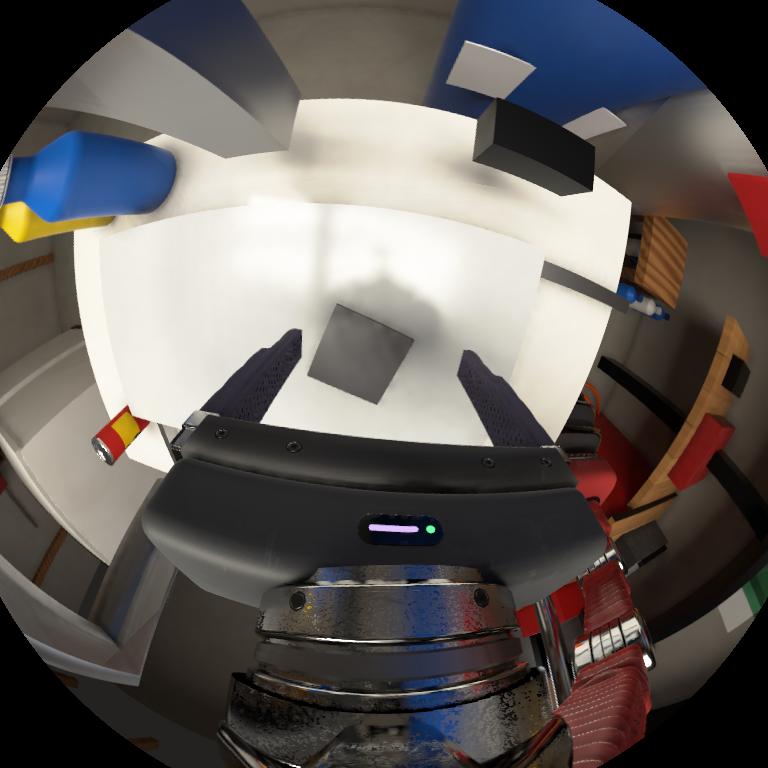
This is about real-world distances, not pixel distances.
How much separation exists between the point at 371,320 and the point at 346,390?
0.281 ft

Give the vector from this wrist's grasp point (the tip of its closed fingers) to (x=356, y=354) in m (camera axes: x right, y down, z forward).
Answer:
(-0.028, -0.006, 0.070)

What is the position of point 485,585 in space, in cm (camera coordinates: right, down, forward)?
(1.9, 3.7, 3.7)

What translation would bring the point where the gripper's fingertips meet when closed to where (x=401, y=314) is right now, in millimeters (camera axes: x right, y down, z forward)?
(19, -46, 56)

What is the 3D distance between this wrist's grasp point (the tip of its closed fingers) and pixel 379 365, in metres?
0.076

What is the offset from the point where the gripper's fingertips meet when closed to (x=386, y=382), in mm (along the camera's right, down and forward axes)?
(4, 23, 86)

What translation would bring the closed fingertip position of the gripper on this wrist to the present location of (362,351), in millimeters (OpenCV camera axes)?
(-21, -9, 68)

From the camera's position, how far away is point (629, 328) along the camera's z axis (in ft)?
3.686

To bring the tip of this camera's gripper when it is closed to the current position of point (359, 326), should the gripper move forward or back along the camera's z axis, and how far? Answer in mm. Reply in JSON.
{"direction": "forward", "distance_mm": 55}

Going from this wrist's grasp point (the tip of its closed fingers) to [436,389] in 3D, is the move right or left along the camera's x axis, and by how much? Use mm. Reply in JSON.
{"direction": "right", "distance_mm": 63}

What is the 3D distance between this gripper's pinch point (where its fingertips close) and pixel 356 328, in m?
0.069

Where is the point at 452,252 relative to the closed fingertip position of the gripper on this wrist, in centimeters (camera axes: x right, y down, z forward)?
(6.8, -10.4, 2.5)

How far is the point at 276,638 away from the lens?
0.097ft

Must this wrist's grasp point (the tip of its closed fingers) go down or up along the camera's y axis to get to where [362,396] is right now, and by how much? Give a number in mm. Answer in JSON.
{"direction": "down", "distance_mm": 39}

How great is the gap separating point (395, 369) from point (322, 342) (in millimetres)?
83

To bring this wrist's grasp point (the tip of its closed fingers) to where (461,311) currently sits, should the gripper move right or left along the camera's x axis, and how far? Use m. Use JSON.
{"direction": "right", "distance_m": 0.082}

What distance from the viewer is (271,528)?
4.7cm

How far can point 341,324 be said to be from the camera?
0.855ft

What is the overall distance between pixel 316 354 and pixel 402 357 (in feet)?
0.301

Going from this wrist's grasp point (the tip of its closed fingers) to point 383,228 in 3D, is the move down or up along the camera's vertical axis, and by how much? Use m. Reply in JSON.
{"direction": "up", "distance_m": 0.122}
